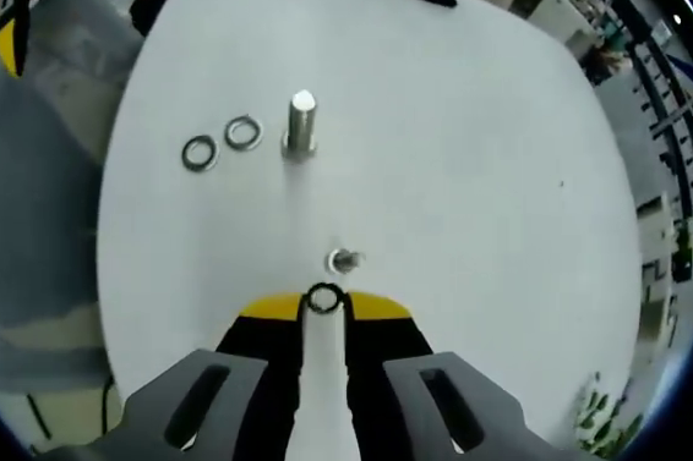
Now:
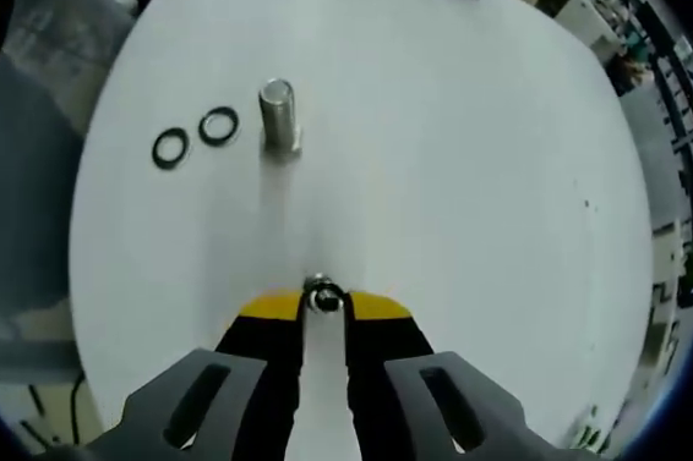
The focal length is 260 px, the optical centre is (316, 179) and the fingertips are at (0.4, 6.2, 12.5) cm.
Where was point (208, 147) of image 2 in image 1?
[234, 152]
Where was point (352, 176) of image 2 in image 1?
[357, 175]
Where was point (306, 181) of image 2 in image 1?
[320, 185]
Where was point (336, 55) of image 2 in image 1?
[335, 69]
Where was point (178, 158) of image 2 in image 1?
[207, 162]
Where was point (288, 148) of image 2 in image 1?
[306, 154]
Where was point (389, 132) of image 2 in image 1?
[385, 136]
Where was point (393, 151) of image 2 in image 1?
[389, 152]
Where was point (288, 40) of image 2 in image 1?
[292, 56]
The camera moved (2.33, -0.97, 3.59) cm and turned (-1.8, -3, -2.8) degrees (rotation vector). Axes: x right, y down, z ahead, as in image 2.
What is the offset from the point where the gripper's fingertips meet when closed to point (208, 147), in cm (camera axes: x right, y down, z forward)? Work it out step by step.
Match in image 1: (234, 152)
Lens distortion: too large to triangulate
Depth by eye ≈ 18.4 cm
Right of the camera ≈ -8.1 cm
Down from the camera ≈ -2.4 cm
Offset = (right, down, depth) − fingertips = (-8.1, -2.4, 18.4) − (0.4, 6.2, 12.5) = (-8.5, -8.6, 5.9) cm
If I closed now, would that point be between the fingertips? no
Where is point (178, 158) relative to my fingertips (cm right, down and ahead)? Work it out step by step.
Match in image 1: (207, 162)
Lens distortion: too large to triangulate
Depth by eye ≈ 17.9 cm
Right of the camera ≈ -10.6 cm
Down from the camera ≈ -1.6 cm
Offset = (right, down, depth) − fingertips = (-10.6, -1.6, 17.9) − (0.4, 6.2, 12.5) = (-11.0, -7.8, 5.4) cm
If I closed now, would that point be between the fingertips? no
